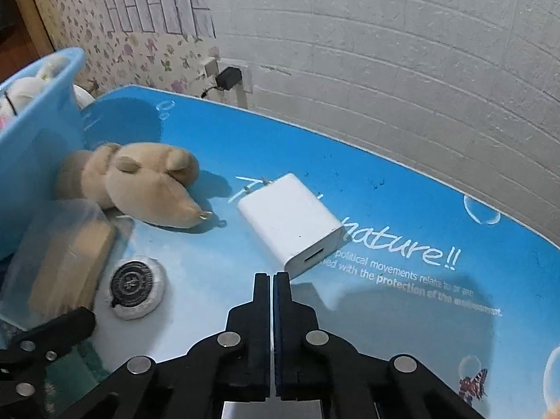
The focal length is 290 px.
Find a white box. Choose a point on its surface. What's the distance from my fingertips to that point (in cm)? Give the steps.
Where the fingertips would meet: pixel (265, 292), depth ≈ 12.9 cm
White box: pixel (287, 217), depth ≈ 15.3 cm
Forward = object depth - fingertip depth = 15.3 - 12.9 = 2.4 cm
Right of the fingertips ≈ 1.2 cm
Down from the fingertips ≈ -3.4 cm
Total distance = sqrt(forward^2 + right^2 + down^2) = sqrt(2.4^2 + 1.2^2 + (-3.4)^2) = 4.3 cm
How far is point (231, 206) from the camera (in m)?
0.192
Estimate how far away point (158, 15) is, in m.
0.715
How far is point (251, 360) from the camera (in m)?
0.073
